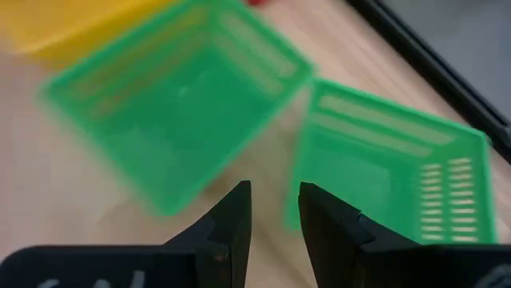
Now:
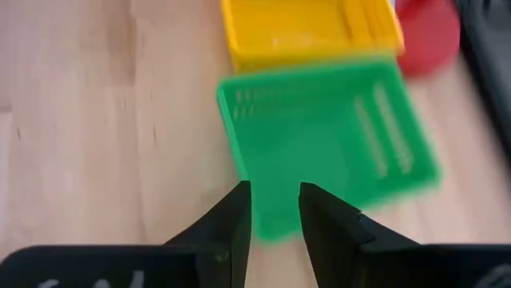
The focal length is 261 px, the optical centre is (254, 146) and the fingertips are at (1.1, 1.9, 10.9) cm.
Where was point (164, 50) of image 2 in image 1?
out of view
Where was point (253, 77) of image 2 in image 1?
[77, 64]
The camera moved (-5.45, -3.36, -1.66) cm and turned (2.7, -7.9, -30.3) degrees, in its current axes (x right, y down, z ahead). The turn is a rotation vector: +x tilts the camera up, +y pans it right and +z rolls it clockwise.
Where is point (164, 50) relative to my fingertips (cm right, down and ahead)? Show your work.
Match in image 1: out of view, so can't triangulate
Estimated depth ≈ 24.6 cm
Right of the camera = (x - centre x) · depth / focal length = (164 - 254) · 24.6 / 261 = -8.5 cm
Down from the camera = (y - centre y) · depth / focal length = (50 - 146) · 24.6 / 261 = -9.0 cm
Offset = (right, down, depth) - fingertips = (-8.5, -9.0, 24.6) - (1.1, 1.9, 10.9) = (-9.6, -10.9, 13.7) cm
Between the fingers? no
